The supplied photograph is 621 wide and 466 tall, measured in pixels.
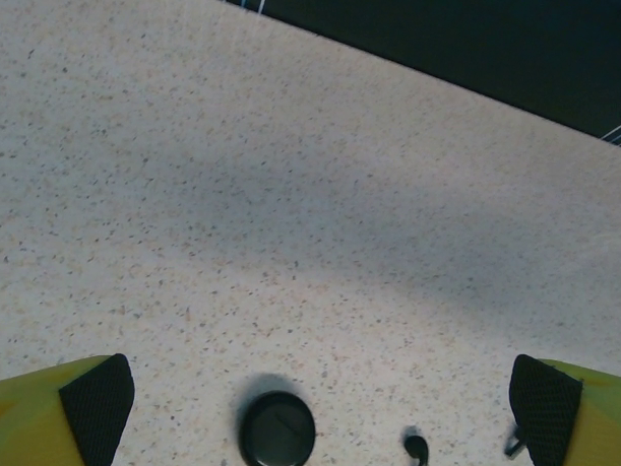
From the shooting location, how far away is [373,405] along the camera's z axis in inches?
11.20

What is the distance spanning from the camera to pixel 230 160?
0.33 meters

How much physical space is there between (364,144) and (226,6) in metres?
0.20

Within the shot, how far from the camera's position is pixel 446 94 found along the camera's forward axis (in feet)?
1.53

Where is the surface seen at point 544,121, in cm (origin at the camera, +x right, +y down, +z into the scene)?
(31.4, -15.0, 52.3)

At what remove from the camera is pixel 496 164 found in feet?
1.47

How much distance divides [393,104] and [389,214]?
14.1 cm

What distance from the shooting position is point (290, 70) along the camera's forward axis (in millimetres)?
392

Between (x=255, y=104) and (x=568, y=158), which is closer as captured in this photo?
(x=255, y=104)

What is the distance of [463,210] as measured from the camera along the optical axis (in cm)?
39.9

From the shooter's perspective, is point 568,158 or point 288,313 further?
point 568,158

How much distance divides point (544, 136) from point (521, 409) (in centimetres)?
51.7

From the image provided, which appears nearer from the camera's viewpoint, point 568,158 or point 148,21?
point 148,21

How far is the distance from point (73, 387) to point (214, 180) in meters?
0.25

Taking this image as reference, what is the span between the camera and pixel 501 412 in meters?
0.32

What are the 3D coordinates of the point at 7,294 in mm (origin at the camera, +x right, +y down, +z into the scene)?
(-180, 37, 235)

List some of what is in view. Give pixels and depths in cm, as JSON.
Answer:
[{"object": "case", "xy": [277, 434], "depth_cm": 23.7}]

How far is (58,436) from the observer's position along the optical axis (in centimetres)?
7.1
